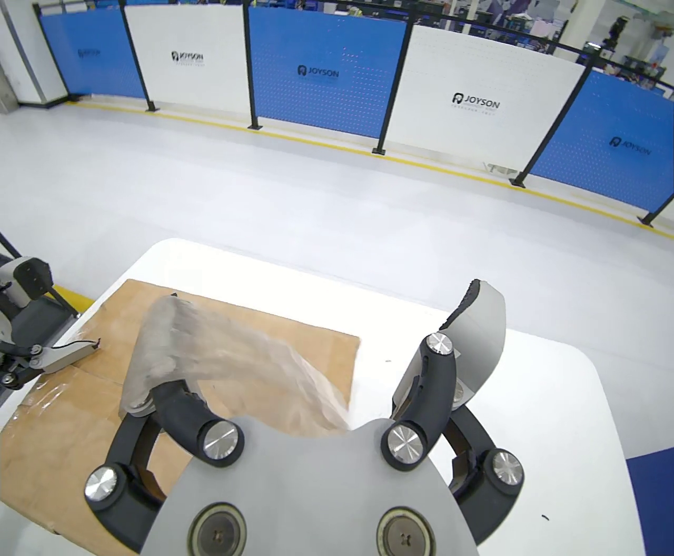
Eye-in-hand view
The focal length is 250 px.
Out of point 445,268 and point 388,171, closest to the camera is point 445,268.
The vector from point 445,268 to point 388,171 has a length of 122 centimeters.
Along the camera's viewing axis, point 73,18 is 235 centimeters out.
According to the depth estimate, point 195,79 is 261 centimeters from the camera.
